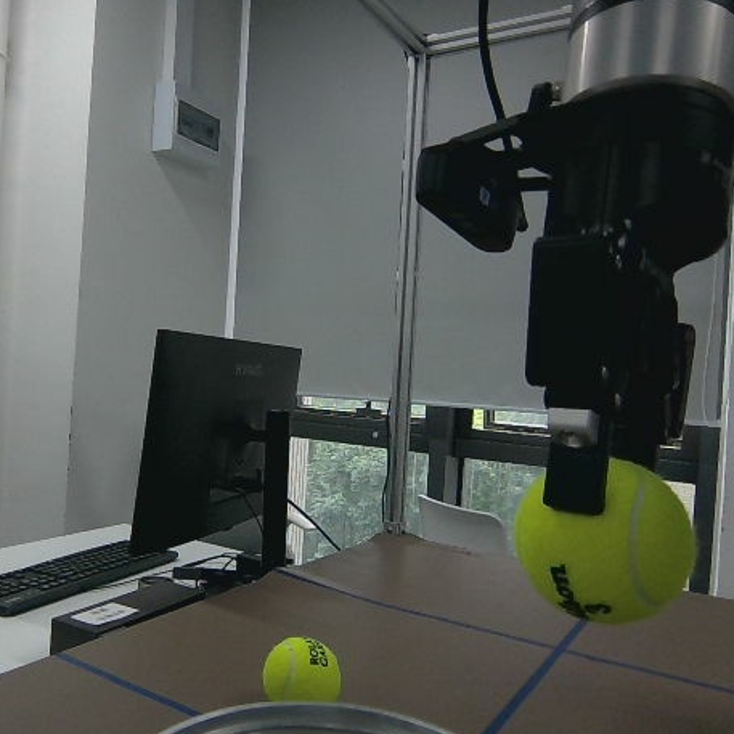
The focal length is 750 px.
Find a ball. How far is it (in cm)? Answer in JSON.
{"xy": [617, 564], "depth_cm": 28.9}
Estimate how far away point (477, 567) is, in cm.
119.0
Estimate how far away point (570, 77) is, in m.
0.33
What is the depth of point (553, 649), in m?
0.86
